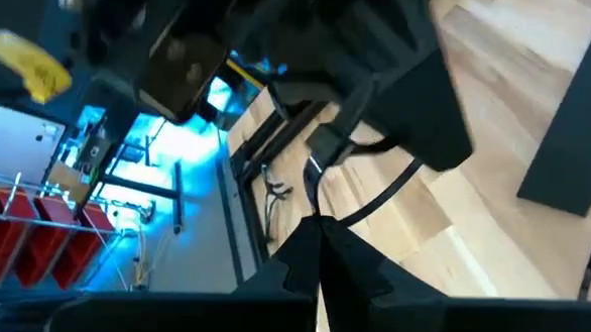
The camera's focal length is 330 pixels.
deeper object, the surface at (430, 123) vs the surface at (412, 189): surface at (412, 189)
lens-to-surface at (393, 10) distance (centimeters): 12.0
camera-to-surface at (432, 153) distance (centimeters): 12.2
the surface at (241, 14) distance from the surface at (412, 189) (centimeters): 32.3
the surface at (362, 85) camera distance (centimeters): 12.3
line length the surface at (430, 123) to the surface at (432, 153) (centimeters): 1.1
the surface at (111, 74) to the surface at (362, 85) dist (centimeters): 9.4
